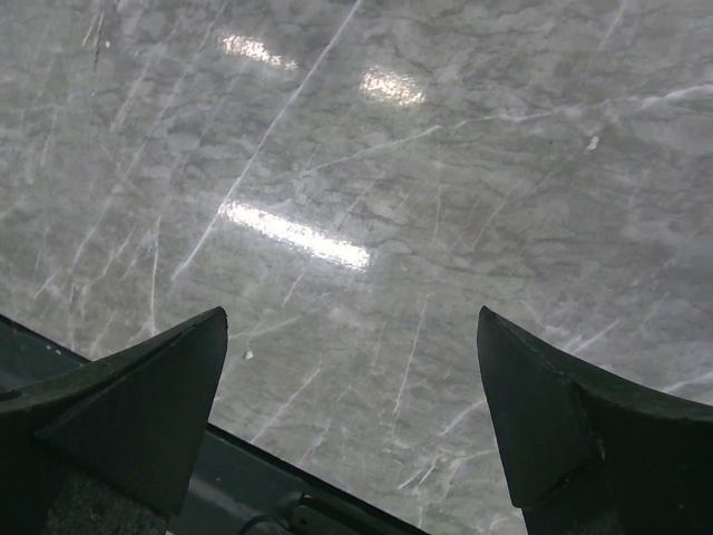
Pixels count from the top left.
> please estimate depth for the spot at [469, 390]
28.1 centimeters
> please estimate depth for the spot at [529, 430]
10.0 centimeters
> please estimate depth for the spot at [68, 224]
35.4 centimeters
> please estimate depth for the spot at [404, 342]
28.8 centimeters
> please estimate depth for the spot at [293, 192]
29.0 centimeters
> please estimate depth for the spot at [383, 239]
27.9 centimeters
